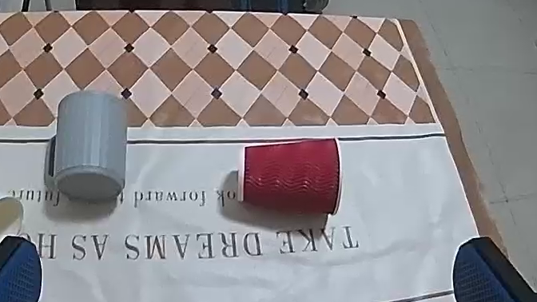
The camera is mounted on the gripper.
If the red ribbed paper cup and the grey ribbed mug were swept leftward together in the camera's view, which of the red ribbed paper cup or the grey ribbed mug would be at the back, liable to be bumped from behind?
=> The red ribbed paper cup
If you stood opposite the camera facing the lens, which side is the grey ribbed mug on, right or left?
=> Right
